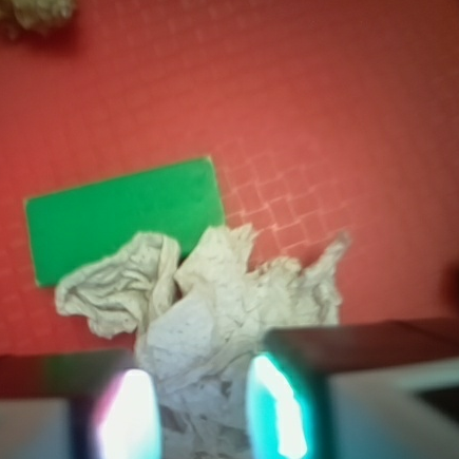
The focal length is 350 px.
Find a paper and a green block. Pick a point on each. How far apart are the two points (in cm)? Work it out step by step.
Paper: at (198, 341), depth ~ 9.3 cm
Green block: at (81, 225), depth ~ 10.4 cm
Difference in the image plane ~ 4.8 cm
Depth difference = 10.4 - 9.3 = 1.1 cm
Straight-line distance = sqrt(difference in the image plane**2 + depth difference**2) = sqrt(4.8**2 + 1.1**2) = 4.9 cm
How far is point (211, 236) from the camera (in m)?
0.100
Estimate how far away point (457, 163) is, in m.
0.119
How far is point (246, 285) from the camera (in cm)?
9.8
